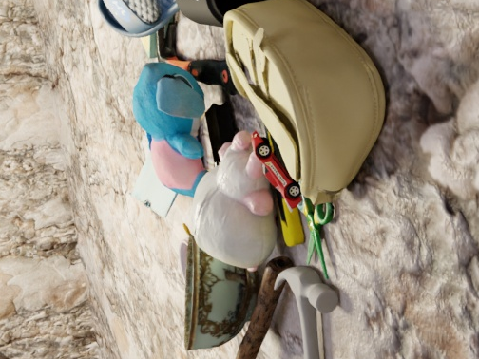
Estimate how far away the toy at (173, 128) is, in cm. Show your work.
Edge pixels: (167, 63), (169, 189)
Real size across the line of sight ≈ 17.3 cm
Size in the image = √((169 − 167)² + (189 − 63)²) = 126 px
Focal length ≈ 870 px
Depth = focal length × real size / size in the image = 870 × 17.3 / 126 = 119.5 cm
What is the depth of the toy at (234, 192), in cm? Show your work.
Edge pixels: (239, 131), (239, 267)
Real size across the line of sight ≈ 16.6 cm
Size in the image = 267 − 131 = 136 px
Depth = focal length × real size / size in the image = 870 × 16.6 / 136 = 106.2 cm
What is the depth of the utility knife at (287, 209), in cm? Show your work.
Edge pixels: (268, 131), (289, 246)
Real size across the line of sight ≈ 13.6 cm
Size in the image = √((289 − 268)² + (246 − 131)²) = 117 px
Depth = focal length × real size / size in the image = 870 × 13.6 / 117 = 101.1 cm
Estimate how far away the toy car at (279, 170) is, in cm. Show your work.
Edge pixels: (252, 132), (297, 205)
Real size across the line of sight ≈ 9.2 cm
Size in the image = √((297 − 252)² + (205 − 132)²) = 86 px
Depth = focal length × real size / size in the image = 870 × 9.2 / 86 = 93.1 cm
